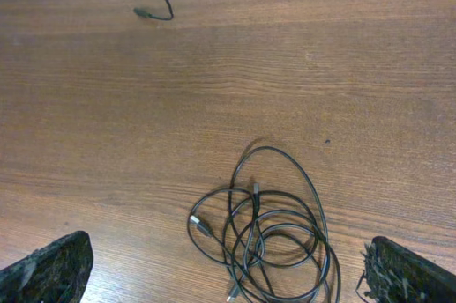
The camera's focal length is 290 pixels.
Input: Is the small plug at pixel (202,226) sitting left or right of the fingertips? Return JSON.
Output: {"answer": "left"}
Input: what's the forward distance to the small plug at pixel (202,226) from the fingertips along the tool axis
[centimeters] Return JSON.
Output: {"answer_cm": 20.5}
